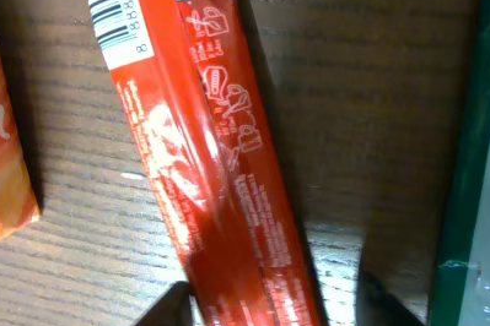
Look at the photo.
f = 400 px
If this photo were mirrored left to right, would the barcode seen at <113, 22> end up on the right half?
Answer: Yes
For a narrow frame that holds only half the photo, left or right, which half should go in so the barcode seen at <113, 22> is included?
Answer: Left
